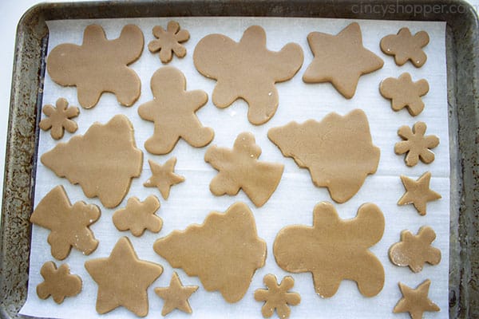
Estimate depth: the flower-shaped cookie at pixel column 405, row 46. roughly 49.4 centimeters
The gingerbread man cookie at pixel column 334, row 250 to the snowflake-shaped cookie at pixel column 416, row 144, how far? roughly 12.4 centimeters
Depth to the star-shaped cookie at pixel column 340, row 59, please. roughly 49.5 centimeters
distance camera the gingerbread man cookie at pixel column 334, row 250 roughly 47.3 centimeters
